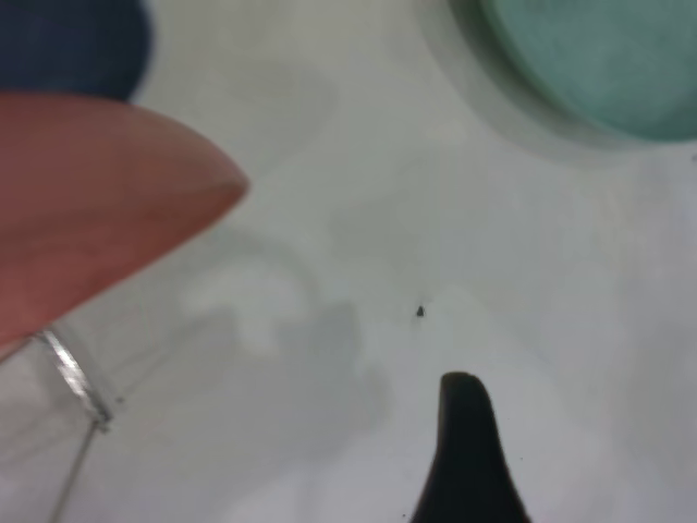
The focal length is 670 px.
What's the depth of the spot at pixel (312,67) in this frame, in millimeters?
It's about 284 mm away.
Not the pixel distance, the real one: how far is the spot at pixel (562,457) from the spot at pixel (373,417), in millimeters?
Estimated: 103 mm.
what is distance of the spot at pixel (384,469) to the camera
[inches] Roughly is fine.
Close to 11 in.
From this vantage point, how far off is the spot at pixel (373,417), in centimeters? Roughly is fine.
29 cm from the camera.
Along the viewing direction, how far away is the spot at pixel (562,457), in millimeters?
Approximately 325 mm.
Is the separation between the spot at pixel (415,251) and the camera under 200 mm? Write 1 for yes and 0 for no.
0
